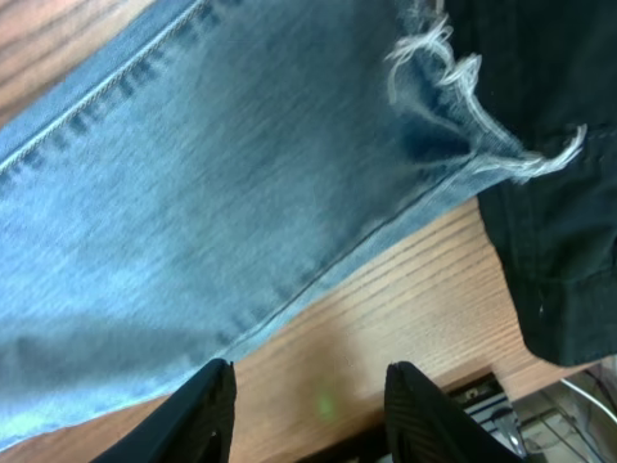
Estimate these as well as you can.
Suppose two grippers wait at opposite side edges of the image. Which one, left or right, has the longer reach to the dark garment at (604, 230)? left
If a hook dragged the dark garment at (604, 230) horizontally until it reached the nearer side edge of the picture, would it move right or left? right
